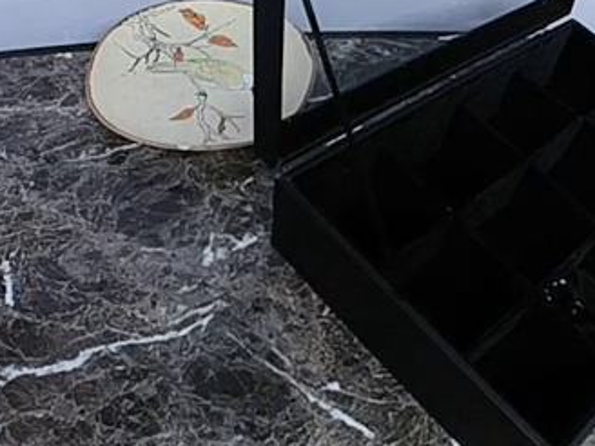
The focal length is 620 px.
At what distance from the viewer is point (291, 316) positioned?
1.376 feet

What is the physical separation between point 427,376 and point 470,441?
0.168 feet

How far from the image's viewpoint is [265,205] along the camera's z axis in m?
0.472

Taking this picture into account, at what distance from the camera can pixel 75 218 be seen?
45.1cm

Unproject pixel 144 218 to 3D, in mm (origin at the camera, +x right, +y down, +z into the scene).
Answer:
(-114, -3, 456)

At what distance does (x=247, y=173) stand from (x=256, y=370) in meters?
0.164

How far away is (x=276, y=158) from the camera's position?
0.387 m

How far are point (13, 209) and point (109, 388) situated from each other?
0.168 metres

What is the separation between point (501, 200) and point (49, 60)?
1.400ft

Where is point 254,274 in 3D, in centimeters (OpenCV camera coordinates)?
(-3.0, 3.6, 43.6)

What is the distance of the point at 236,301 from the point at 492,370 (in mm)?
182

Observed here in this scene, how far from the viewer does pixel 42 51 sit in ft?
1.830

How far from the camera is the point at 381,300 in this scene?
1.172 ft

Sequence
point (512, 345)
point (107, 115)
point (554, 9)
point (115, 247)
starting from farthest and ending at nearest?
point (554, 9) → point (107, 115) → point (115, 247) → point (512, 345)

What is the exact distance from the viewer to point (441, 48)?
446 mm

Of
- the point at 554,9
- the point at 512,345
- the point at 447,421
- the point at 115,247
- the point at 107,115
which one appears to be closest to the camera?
the point at 447,421

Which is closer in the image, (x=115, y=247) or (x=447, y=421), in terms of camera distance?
(x=447, y=421)

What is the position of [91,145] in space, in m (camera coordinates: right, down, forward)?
(-0.170, -0.062, 0.493)

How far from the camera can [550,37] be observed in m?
0.506

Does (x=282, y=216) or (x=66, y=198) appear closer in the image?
(x=282, y=216)

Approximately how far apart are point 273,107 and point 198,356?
16.6 centimetres

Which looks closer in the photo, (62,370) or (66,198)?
(62,370)

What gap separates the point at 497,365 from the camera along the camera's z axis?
405mm
